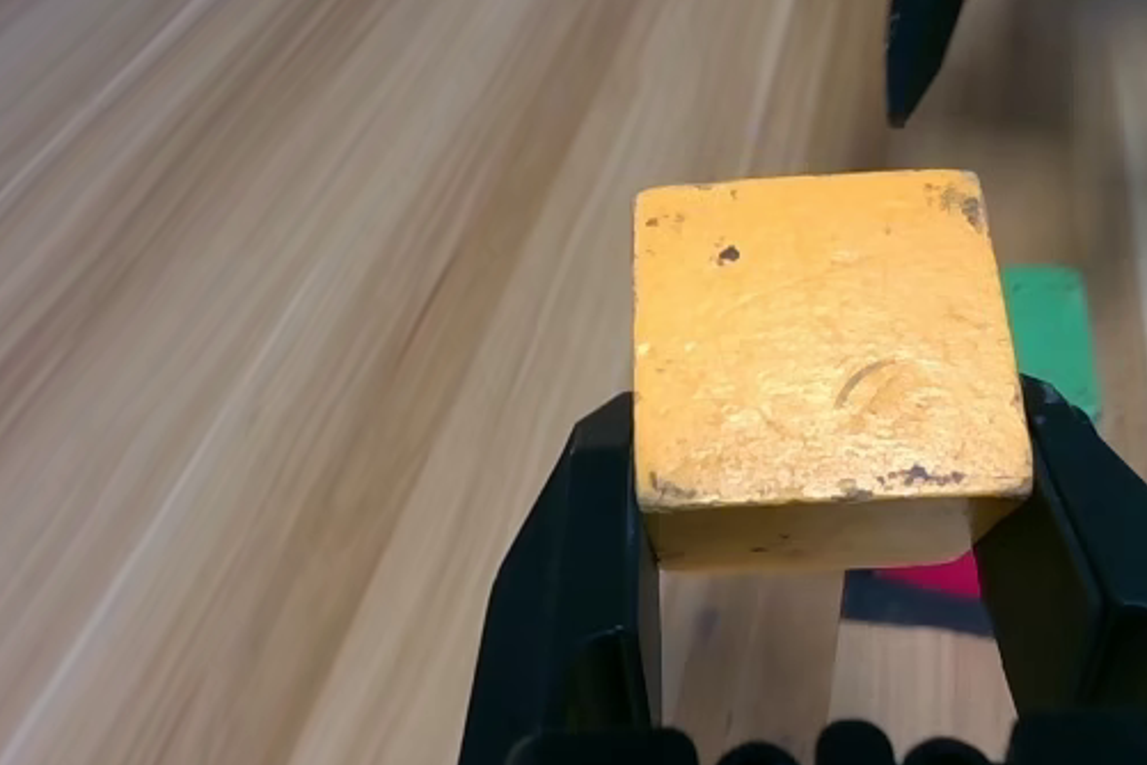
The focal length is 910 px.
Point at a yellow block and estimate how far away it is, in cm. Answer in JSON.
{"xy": [829, 415], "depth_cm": 9.3}
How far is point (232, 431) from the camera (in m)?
0.310
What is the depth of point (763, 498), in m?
0.091
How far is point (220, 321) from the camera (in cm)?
34.6
